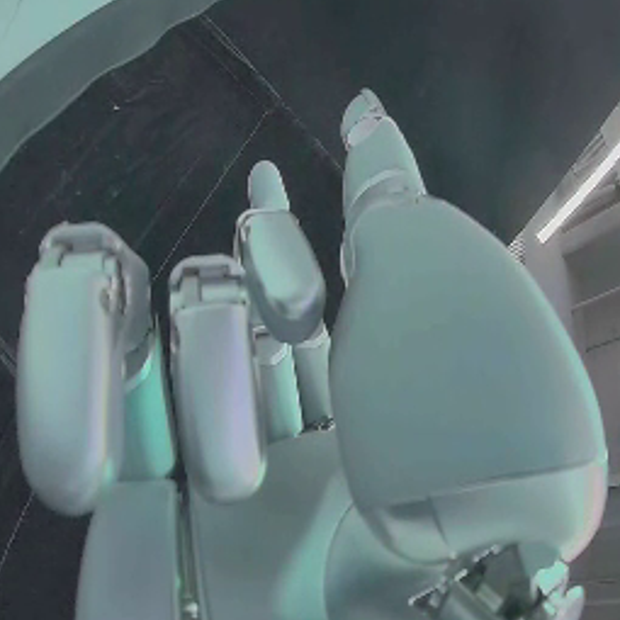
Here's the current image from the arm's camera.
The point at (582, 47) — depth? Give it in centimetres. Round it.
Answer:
59 cm.
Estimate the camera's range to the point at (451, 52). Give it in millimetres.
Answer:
705 mm.
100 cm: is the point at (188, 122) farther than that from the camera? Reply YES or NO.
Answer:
NO.
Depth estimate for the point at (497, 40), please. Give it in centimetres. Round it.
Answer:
65 cm.
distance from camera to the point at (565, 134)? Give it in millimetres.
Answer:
791 mm.
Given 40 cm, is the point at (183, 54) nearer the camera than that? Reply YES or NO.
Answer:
NO.
